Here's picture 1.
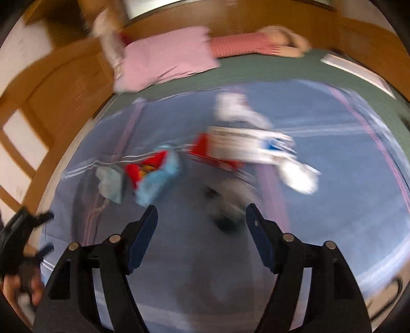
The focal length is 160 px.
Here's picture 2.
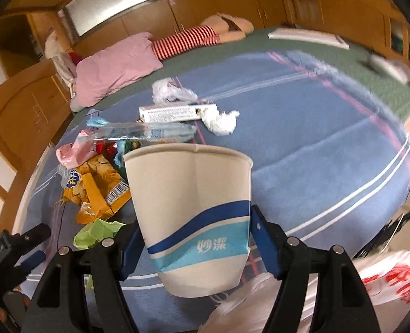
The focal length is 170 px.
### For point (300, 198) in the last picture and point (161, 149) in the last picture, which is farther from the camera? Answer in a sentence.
Point (300, 198) in the last picture is farther.

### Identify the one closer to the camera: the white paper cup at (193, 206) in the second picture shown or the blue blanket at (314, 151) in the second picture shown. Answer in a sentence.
That's the white paper cup.

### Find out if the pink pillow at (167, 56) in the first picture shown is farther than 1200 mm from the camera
No.

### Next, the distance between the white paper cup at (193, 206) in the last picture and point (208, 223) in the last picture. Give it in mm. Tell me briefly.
12 mm

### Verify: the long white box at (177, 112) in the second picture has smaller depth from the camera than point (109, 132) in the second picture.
No.

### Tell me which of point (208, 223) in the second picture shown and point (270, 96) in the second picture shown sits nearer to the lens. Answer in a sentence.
Point (208, 223) in the second picture shown is in front.

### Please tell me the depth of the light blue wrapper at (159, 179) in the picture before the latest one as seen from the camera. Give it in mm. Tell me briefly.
255 mm.

